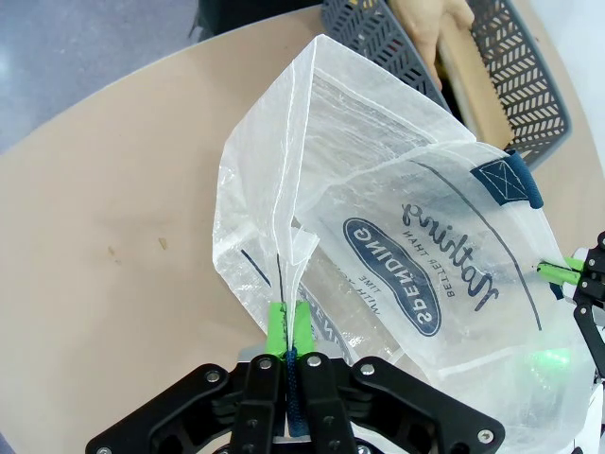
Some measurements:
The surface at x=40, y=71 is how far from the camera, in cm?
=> 105 centimeters
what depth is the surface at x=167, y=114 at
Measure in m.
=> 0.34 meters
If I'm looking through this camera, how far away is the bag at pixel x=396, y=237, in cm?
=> 27 centimeters
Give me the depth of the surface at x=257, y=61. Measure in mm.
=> 368 millimeters
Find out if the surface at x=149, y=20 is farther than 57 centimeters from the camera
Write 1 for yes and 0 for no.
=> 1
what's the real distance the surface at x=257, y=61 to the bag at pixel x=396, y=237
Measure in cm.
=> 26 centimeters
